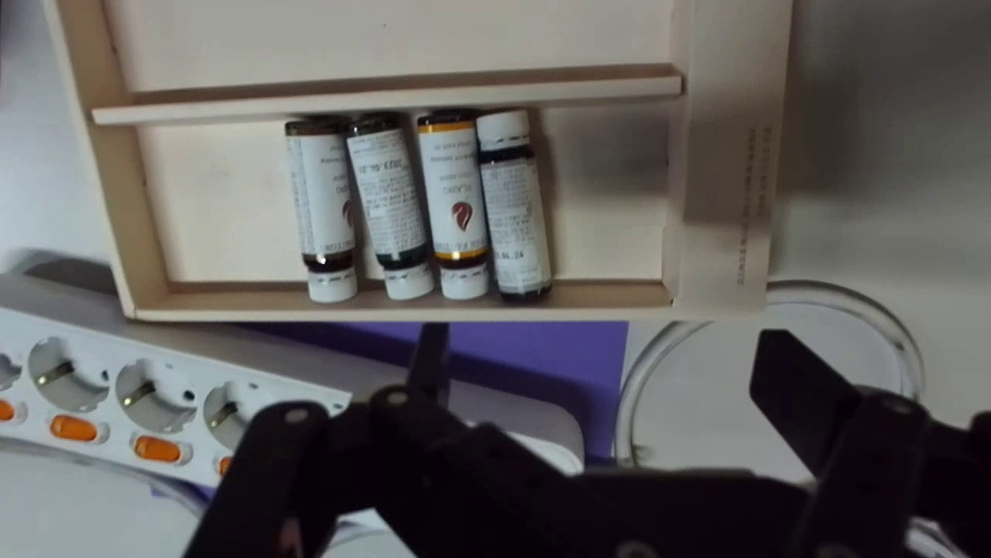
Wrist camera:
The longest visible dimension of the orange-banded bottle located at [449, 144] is 8.0 cm.
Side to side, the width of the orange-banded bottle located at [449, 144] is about 2.3 cm.
